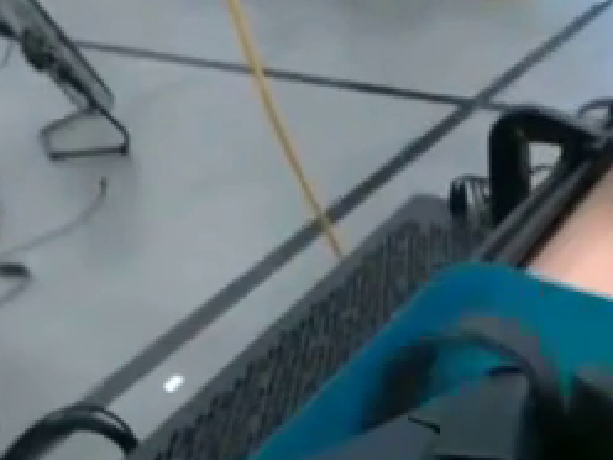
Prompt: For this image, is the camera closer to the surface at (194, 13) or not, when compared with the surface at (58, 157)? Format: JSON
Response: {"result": false}

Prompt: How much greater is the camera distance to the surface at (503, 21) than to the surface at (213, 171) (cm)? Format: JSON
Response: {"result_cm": 75}

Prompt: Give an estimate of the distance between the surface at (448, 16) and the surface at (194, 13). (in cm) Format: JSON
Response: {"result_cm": 132}

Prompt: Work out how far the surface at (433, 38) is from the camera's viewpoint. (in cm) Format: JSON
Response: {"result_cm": 332}

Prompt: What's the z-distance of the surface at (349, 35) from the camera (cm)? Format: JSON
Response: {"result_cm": 347}

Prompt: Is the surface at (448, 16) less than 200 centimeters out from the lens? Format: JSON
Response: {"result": false}

